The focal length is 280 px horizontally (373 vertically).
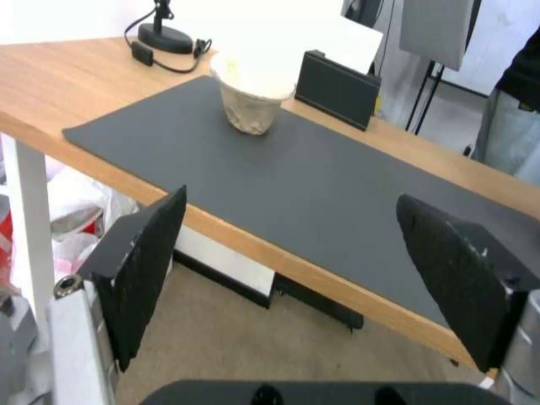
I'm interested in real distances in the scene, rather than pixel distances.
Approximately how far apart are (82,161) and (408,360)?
4.649 ft

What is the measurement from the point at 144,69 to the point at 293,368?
94.9 centimetres

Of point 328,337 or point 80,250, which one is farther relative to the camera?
point 328,337

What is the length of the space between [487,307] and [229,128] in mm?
436

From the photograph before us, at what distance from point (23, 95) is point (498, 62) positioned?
10.659ft

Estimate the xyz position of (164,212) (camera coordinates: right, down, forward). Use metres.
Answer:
(-0.042, 0.003, 0.109)

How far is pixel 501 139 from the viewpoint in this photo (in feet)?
3.805

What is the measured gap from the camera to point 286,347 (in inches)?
45.20

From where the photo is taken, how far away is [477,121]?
2.683 m

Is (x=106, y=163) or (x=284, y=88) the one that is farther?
(x=284, y=88)

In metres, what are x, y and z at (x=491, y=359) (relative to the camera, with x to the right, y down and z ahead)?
(0.066, 0.035, 0.080)

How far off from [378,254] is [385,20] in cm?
291.3

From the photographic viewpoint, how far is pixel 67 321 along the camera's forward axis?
0.067 m

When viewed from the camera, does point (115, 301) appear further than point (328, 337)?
No

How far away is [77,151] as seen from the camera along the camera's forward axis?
333 millimetres

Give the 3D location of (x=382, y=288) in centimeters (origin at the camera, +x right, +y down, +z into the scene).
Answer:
(12.5, 7.0, 29.9)

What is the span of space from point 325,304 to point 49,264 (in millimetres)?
1119

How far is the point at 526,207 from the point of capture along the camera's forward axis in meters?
0.605

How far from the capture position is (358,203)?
1.352 feet

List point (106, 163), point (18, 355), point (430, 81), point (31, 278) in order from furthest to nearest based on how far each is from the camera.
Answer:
point (430, 81), point (31, 278), point (106, 163), point (18, 355)

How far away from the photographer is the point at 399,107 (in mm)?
2922

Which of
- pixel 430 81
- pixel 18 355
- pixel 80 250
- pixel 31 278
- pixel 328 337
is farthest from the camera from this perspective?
pixel 430 81

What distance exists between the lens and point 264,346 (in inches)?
44.38
